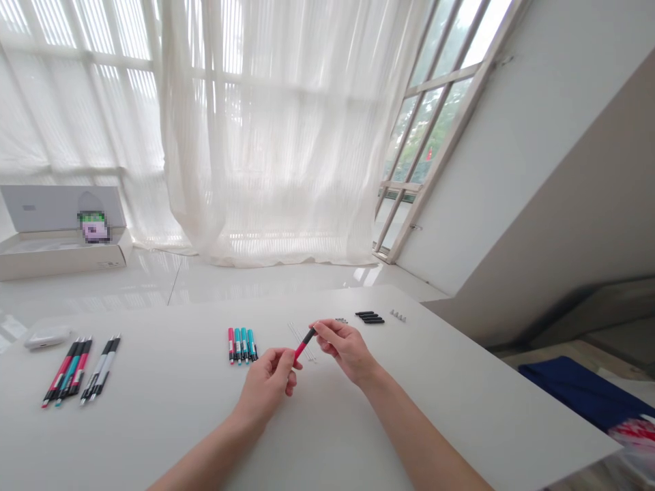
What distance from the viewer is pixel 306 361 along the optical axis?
40.5cm

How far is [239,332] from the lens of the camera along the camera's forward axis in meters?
0.41

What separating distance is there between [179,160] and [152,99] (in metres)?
0.25

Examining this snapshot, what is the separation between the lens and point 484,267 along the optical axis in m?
0.80

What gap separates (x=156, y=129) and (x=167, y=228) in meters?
0.50

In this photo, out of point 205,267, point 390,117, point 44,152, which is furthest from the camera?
point 205,267

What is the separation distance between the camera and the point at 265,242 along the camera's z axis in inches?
37.01

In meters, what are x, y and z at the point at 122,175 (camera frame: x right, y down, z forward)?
(-0.780, -0.364, 0.655)

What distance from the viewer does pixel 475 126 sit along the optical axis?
2.421 ft

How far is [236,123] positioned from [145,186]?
47.4 centimetres

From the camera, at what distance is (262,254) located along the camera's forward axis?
2.930ft

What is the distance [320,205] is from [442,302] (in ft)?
2.20

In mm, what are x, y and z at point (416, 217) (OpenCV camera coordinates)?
(329, -142, 934)

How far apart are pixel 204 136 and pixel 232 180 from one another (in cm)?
21.0

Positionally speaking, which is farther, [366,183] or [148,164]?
[366,183]

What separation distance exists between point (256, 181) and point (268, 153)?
14.3 cm

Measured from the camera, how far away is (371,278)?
1.21 metres

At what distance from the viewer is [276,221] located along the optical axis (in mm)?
975

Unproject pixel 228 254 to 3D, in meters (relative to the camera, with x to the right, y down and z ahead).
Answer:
(-0.396, 0.051, 0.792)

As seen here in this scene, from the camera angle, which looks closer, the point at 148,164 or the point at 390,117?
the point at 148,164

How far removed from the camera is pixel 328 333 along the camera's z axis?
1.189 ft

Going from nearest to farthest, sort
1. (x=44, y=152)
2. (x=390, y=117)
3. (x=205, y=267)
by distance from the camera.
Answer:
(x=44, y=152), (x=390, y=117), (x=205, y=267)
